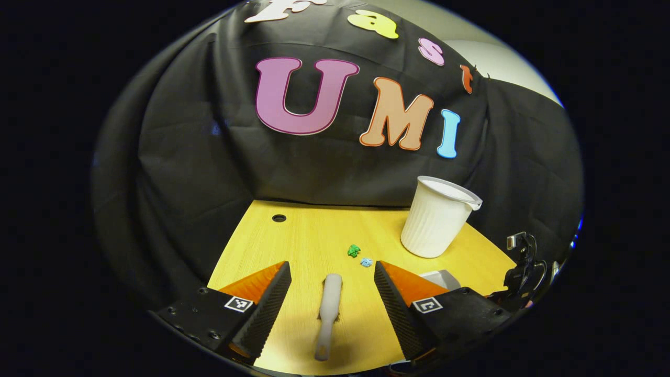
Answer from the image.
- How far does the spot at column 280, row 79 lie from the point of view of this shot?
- 37.1 cm
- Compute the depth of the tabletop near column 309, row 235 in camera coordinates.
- 49.6 cm
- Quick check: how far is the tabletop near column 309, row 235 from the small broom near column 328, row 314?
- 29.5 cm
